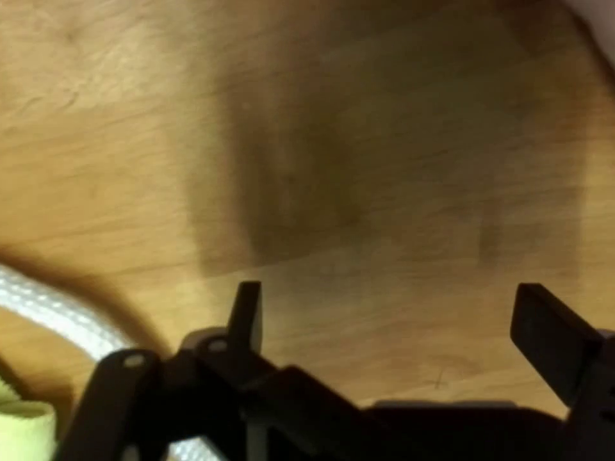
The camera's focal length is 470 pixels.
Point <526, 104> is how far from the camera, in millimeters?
About 182 millimetres
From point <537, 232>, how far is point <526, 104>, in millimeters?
About 53 millimetres
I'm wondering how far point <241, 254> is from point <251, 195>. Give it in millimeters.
About 25 millimetres
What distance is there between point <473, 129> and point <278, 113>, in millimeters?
About 76 millimetres
